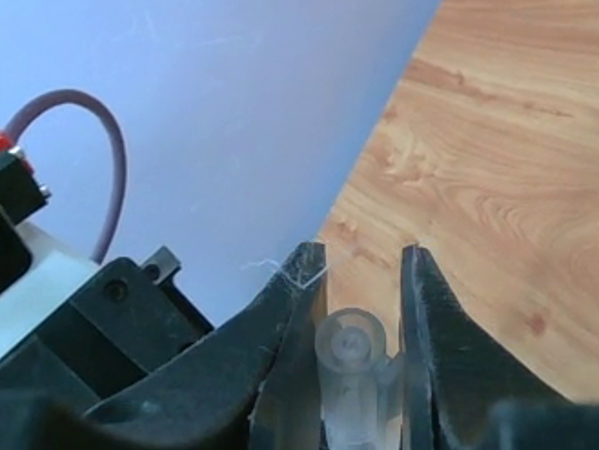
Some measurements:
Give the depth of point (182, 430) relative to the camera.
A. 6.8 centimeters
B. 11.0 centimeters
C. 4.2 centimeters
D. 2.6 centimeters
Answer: A.
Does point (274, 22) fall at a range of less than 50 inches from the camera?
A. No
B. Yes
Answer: B.
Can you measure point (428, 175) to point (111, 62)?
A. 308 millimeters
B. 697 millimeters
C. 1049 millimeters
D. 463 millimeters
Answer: A.
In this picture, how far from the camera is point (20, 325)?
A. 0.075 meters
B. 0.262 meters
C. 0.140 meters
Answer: B.
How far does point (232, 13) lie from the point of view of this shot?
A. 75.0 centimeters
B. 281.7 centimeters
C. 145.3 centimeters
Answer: A.
